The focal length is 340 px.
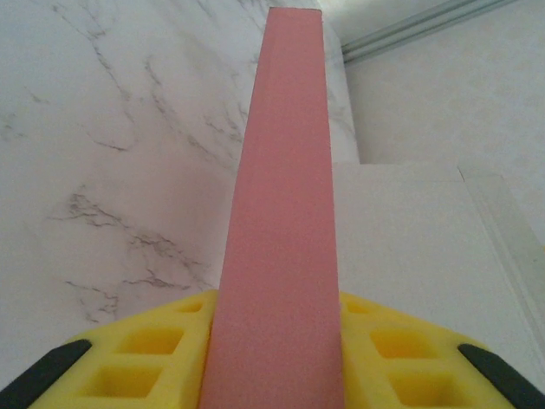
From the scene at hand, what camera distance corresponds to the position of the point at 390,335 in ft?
0.230

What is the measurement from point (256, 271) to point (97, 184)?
12.4 centimetres

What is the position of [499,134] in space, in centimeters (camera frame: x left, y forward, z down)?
(-40.6, 60.2, -12.5)

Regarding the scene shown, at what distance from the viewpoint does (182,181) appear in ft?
0.716

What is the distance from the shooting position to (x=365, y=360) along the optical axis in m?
0.059

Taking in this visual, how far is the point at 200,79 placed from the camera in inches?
10.08

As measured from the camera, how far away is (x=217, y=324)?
2.73 inches

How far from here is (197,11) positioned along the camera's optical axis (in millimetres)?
269

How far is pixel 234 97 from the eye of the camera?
0.295 m

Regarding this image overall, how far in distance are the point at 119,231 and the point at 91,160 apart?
0.038 m

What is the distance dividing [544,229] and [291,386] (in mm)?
662

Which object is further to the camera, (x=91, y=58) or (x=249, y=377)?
(x=91, y=58)

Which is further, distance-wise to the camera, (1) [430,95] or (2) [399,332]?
(1) [430,95]

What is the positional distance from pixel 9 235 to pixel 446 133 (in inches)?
27.21

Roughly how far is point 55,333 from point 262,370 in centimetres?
11.5

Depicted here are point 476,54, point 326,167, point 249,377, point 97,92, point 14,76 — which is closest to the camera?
point 249,377

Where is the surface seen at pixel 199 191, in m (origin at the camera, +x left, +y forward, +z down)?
(0.050, 0.232, -0.009)

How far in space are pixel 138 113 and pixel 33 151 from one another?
0.220 ft

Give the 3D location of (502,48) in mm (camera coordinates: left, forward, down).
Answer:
(-423, 618, -288)

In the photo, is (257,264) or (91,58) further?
(91,58)

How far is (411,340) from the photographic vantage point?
0.227 feet

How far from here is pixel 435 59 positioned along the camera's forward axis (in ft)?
2.209

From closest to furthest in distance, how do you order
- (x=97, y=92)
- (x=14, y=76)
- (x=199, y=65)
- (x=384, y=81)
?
(x=14, y=76) < (x=97, y=92) < (x=199, y=65) < (x=384, y=81)
